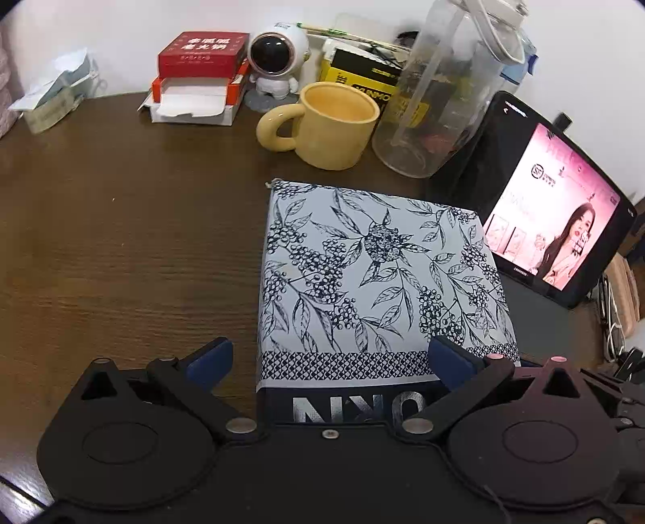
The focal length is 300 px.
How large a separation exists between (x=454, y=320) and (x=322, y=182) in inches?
8.97

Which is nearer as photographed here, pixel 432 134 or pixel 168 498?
pixel 168 498

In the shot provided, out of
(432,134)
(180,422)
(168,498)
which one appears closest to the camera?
(168,498)

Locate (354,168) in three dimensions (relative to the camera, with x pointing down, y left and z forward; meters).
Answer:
(-0.120, -0.030, 0.360)

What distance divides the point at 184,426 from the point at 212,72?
0.372 metres

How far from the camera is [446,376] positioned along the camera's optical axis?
117 mm

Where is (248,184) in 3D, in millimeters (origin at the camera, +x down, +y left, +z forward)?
(-86, 87, 307)

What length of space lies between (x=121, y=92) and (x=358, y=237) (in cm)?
49.0

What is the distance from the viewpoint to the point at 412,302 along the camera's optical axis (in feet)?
0.527

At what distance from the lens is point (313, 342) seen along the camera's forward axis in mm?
137

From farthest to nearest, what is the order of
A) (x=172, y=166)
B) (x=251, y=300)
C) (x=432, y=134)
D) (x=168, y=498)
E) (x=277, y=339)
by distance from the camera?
1. (x=432, y=134)
2. (x=172, y=166)
3. (x=251, y=300)
4. (x=277, y=339)
5. (x=168, y=498)

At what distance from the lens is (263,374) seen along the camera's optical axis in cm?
12.5

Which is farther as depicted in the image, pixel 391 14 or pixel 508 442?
pixel 391 14

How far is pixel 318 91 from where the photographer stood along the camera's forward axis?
0.317 meters

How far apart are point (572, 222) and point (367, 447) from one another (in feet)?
1.251

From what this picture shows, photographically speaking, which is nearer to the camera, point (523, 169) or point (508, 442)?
point (508, 442)

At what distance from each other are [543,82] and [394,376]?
1.981 ft

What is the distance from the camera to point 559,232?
0.292m

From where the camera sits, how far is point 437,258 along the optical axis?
0.592ft

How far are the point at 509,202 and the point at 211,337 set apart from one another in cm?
32.8

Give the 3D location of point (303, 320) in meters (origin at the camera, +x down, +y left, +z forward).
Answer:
(0.026, 0.013, 0.141)

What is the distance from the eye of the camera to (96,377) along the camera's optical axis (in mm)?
68

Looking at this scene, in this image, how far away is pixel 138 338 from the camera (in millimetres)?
204
